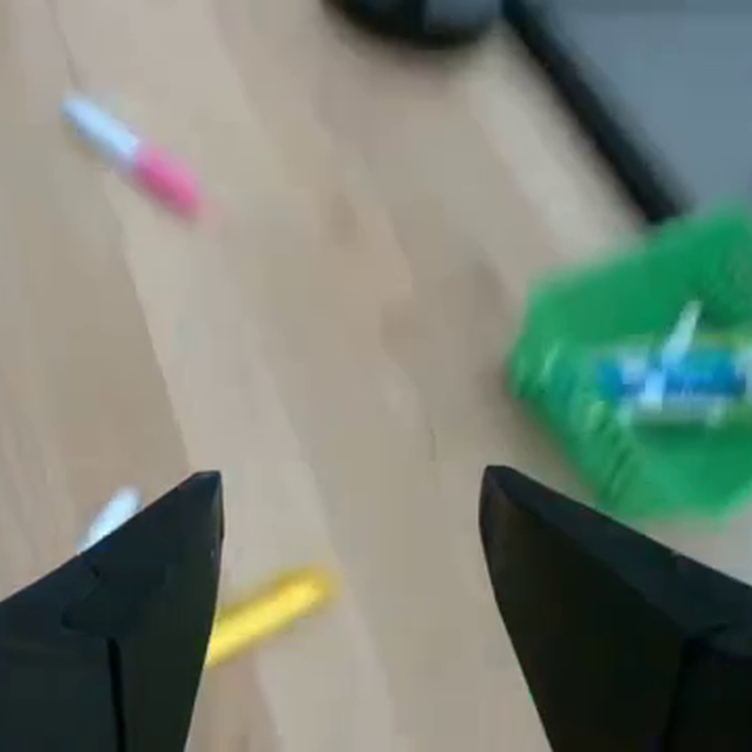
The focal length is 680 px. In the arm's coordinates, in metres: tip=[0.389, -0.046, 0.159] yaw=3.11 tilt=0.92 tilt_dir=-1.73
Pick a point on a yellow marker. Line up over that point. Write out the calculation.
Yellow marker: at (257, 617)
Going straight down, the gripper lands at: (240, 658)
Offset right in the picture: about 0.005 m
Offset up in the picture: about 0.012 m
Picture right, in the arm's axes = (cos(yaw), sin(yaw)) = (cos(3.11), sin(3.11)) = (-1.000, 0.032)
Picture up, in the arm's axes = (-sin(yaw), cos(yaw)) = (-0.032, -1.000)
Move = offset right * picture right + offset up * picture up = 0.005 * (-1.000, 0.032) + 0.012 * (-0.032, -1.000) = (-0.005, -0.012) m
Goal = tip + move = (0.389, -0.046) + (-0.005, -0.012) = (0.384, -0.058) m
Distance to move = sqrt((-0.005)^2 + (-0.012)^2) = 0.013 m
Lined up before the move (within 0.02 m)? 0.013 < 0.02, so yes
